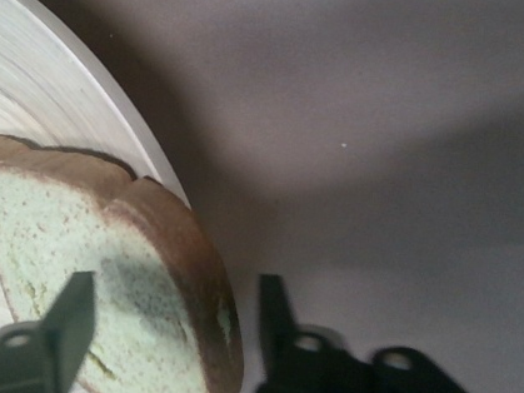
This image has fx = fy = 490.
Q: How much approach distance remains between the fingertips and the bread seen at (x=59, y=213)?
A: 0.5 in
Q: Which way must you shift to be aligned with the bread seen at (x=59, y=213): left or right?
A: left
